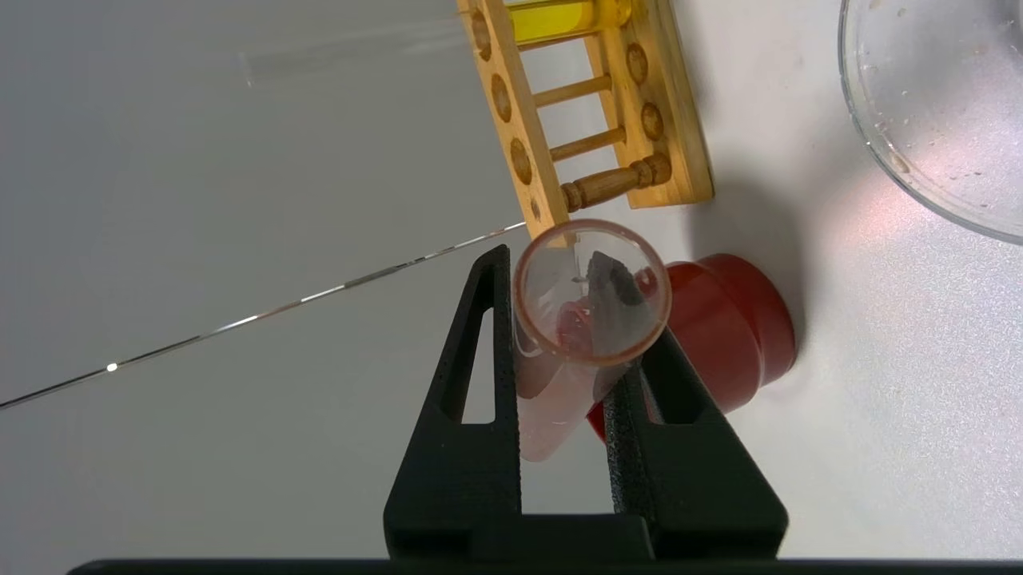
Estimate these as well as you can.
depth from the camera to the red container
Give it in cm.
22.7 cm
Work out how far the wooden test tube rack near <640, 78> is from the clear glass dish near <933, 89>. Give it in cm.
14.7 cm
